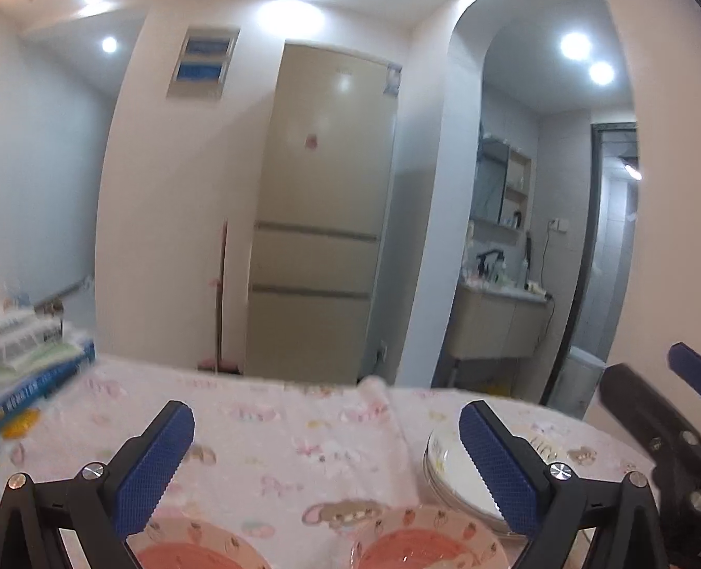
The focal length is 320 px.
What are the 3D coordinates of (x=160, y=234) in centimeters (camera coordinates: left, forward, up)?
(99.4, 146.5, 28.5)

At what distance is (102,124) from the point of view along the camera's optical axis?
2.45 meters

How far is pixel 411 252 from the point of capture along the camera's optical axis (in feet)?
5.21

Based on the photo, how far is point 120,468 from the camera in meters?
0.06

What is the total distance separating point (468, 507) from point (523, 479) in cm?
22.2

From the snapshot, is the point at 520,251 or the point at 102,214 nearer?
the point at 102,214

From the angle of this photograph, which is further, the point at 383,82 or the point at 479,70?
the point at 479,70

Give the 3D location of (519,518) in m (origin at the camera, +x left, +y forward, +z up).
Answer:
(-0.048, 0.060, -0.061)

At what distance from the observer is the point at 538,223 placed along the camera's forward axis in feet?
6.96

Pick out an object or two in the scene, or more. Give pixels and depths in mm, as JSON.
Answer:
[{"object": "pink tablecloth", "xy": [276, 443], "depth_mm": 342}]

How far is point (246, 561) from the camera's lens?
138mm

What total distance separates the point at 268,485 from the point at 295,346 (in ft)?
3.45

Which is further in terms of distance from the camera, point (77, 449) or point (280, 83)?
point (280, 83)

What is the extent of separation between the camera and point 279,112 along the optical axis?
1.10 m

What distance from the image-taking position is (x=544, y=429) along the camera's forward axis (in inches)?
17.67

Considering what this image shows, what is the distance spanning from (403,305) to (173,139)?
150.8 cm

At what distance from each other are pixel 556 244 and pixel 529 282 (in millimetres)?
358

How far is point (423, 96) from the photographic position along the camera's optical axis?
1531 mm
